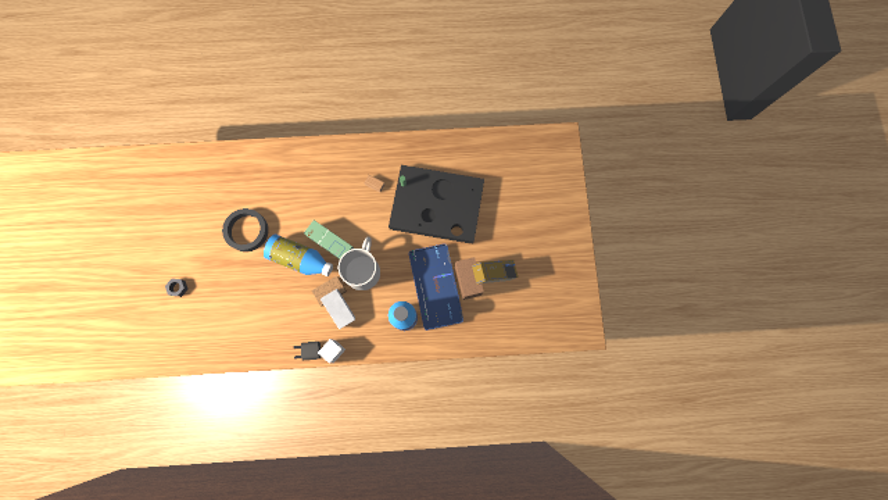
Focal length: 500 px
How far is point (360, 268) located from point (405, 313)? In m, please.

0.201

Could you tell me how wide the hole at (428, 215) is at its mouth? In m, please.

0.035

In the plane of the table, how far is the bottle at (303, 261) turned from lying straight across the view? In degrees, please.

22

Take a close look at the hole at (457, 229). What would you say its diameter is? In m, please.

0.029

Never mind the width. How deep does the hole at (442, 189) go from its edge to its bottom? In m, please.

0.009

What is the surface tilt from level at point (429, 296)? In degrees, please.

0

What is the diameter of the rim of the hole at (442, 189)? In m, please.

0.052

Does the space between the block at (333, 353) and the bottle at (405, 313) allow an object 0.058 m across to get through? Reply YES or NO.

YES

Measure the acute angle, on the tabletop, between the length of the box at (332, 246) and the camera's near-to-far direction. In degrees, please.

58

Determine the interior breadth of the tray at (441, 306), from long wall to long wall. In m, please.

0.090

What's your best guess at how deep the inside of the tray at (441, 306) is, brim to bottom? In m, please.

0.015

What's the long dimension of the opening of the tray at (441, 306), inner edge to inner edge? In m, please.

0.184

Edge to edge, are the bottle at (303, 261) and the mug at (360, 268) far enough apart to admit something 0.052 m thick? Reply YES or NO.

NO

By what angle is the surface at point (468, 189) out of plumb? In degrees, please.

90

